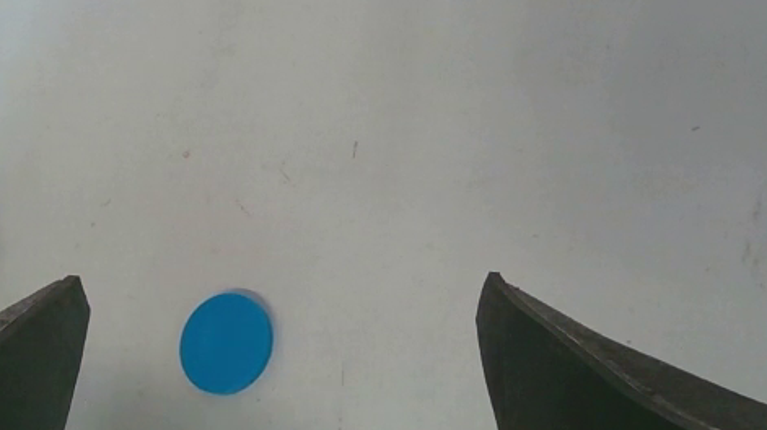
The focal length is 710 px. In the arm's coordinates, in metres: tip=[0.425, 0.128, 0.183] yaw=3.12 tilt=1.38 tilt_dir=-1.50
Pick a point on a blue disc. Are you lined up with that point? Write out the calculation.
Blue disc: at (225, 339)
Where the gripper would land if lowered vertically: (462, 426)
Gap right in the picture ≈ -0.110 m
Gap up in the picture ≈ 0.051 m
Picture right, in the arm's axes = (cos(yaw), sin(yaw)) = (cos(3.12), sin(3.12)) = (-1.000, 0.022)
Picture up, in the arm's axes = (-sin(yaw), cos(yaw)) = (-0.022, -1.000)
Move = gap right × picture right + gap up × picture up = -0.110 × (-1.000, 0.022) + 0.051 × (-0.022, -1.000) = (0.109, -0.053) m
Goal = tip + move = (0.425, 0.128) + (0.109, -0.053) = (0.534, 0.075) m
Length of the move = √(0.109² + (-0.053)²) = 0.121 m
Lined up (within 0.02 m)? 0.121 ≥ 0.02, so no
